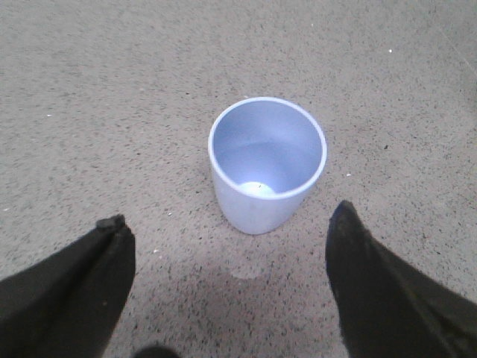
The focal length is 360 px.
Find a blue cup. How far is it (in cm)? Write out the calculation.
Position in the image: (267, 145)
Endpoints: (258, 97), (280, 225)
Span in the image = √((280 − 258)² + (225 − 97)²) = 130 px
Real span ≈ 9.8 cm
Depth = focal length × real span ÷ span in the image = 360 × 9.8 ÷ 130 = 27.1 cm
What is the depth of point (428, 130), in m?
0.383
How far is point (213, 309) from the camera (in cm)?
28.5
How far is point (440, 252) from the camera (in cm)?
31.6
